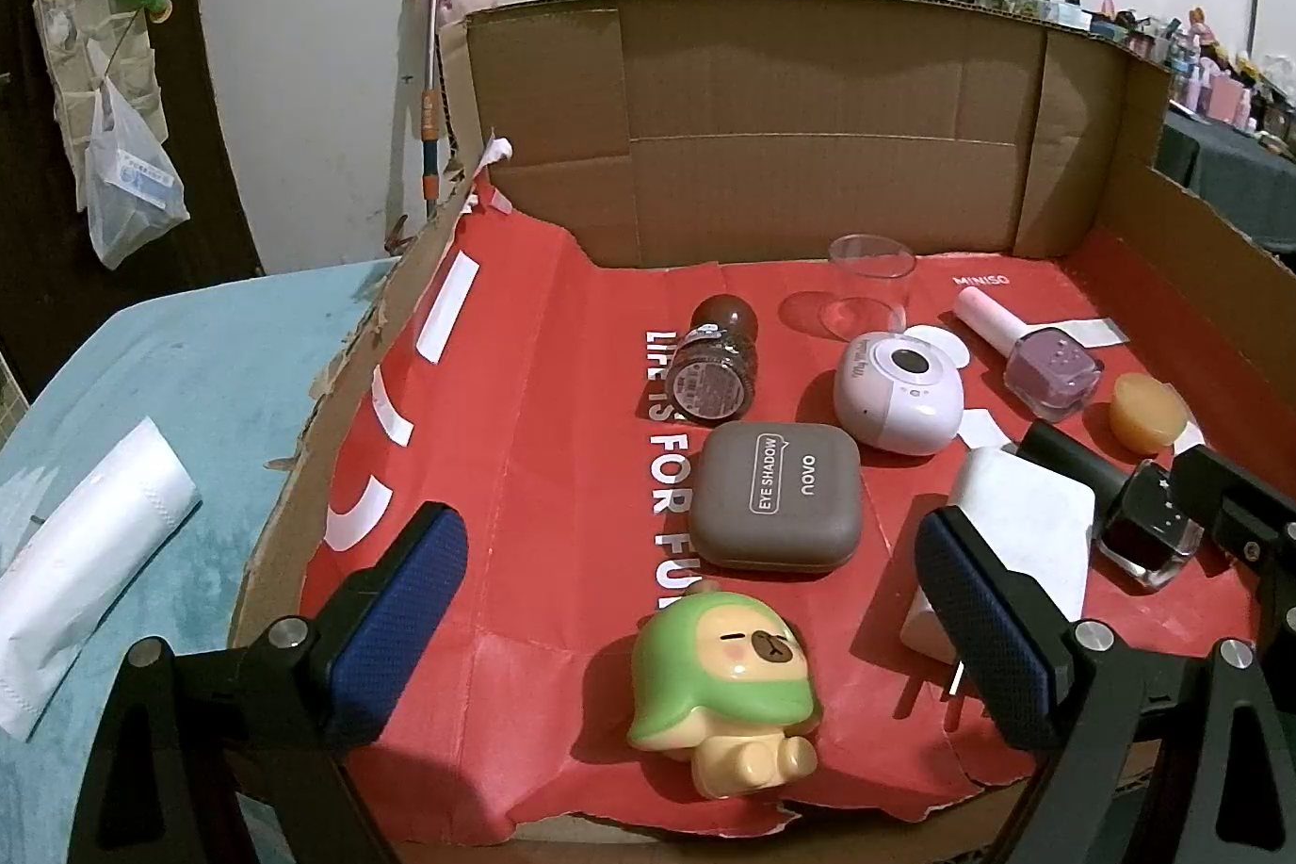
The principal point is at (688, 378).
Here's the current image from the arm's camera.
Q1. What is the 3D position of the small brown-capped jar relative to the camera, given as x, y, z in m with axes x right, y up, z backward?
A1. (0.008, -0.010, -0.193)

